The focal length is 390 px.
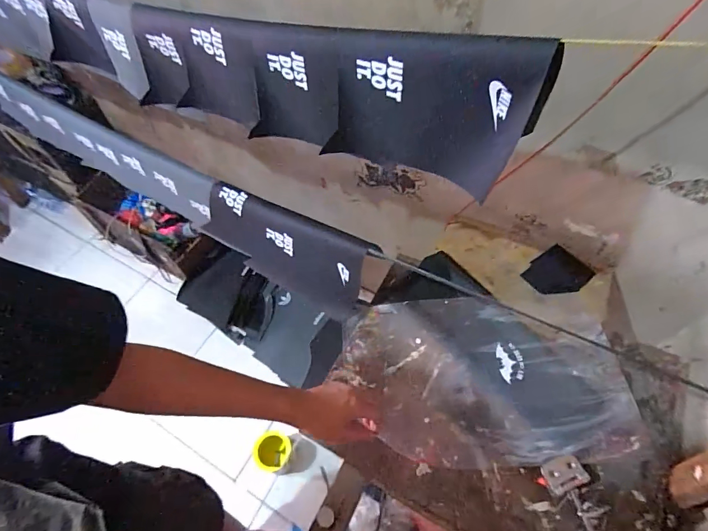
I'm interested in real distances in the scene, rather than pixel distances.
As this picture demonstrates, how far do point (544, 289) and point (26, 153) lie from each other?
207.5 cm

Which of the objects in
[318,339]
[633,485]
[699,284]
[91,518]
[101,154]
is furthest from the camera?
[318,339]

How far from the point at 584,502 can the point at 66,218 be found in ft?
7.268

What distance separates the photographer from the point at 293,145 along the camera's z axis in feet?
3.713

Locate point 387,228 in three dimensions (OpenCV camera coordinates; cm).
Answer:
(9.9, -11.1, 116.5)

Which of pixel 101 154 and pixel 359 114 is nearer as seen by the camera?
pixel 359 114

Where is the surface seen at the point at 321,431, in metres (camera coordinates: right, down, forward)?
(-0.044, 0.228, 0.539)

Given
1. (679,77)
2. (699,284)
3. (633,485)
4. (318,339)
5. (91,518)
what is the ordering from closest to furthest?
(91,518), (679,77), (633,485), (699,284), (318,339)

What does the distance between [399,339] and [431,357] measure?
0.069 metres

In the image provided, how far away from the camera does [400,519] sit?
103.1 centimetres

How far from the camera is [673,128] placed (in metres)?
0.574

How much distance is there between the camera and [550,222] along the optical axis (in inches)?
32.58

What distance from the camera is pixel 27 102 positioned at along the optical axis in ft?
3.763

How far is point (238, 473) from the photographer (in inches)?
47.58

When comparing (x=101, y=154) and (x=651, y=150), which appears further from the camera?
(x=101, y=154)

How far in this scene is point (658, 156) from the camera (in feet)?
2.019

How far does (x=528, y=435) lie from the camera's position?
2.140ft

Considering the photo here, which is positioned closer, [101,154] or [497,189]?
[497,189]

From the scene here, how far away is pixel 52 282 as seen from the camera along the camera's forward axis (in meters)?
0.368

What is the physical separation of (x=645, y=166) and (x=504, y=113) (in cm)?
36.1

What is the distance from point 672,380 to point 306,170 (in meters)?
0.996

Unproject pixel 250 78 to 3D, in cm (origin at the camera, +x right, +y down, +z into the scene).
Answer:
(-16.9, -30.6, 64.1)

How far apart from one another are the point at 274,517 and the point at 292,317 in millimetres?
675
